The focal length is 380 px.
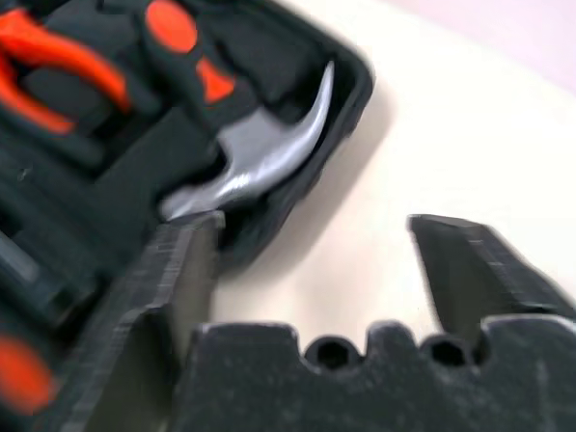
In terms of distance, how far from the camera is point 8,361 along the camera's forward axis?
0.14m

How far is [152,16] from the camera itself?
0.19m

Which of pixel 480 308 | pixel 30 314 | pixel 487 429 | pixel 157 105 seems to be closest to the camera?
pixel 487 429

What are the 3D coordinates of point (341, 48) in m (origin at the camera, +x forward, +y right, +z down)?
(0.193, 0.027, -0.085)

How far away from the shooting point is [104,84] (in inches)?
7.18

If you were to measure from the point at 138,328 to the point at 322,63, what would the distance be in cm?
17.1

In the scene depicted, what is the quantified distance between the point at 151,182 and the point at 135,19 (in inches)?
3.51

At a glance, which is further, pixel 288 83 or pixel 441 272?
pixel 288 83

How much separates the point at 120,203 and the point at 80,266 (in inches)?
1.23

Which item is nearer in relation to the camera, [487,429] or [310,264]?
[487,429]

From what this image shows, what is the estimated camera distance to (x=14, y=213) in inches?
6.23

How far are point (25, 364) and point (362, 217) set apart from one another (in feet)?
0.52

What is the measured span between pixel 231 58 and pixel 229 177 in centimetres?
6.8

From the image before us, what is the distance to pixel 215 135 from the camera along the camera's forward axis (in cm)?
17.9

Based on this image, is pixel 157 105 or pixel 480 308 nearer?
pixel 480 308

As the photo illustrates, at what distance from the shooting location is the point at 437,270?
91 mm

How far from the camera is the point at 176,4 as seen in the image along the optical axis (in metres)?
0.20

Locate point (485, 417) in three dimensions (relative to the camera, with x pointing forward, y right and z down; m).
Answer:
(0.046, 0.024, 0.024)

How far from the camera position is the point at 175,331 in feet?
0.22

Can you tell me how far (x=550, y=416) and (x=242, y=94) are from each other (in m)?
0.17

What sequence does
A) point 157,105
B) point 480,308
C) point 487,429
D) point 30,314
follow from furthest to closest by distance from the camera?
point 157,105 → point 30,314 → point 480,308 → point 487,429

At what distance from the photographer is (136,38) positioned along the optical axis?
190 mm

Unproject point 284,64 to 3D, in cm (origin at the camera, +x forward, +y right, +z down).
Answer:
(19.4, -0.2, -7.8)
